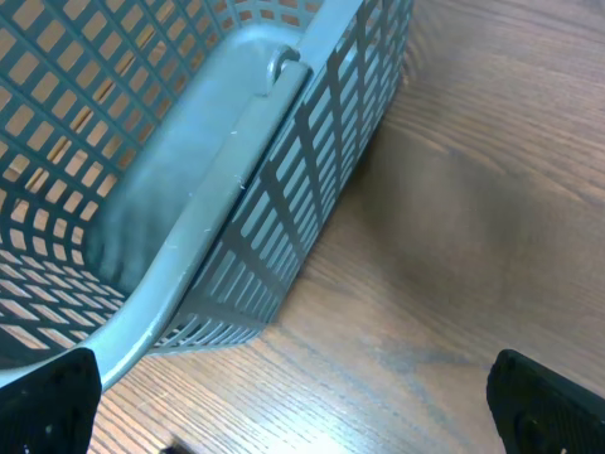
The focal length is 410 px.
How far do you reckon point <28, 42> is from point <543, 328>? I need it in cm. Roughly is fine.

50 cm

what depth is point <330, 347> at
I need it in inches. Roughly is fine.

15 in

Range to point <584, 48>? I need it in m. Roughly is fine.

0.45 m

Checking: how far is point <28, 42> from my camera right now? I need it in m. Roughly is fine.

0.33 m

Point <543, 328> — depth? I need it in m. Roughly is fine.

0.36 m

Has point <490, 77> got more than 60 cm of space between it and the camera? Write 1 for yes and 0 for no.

0

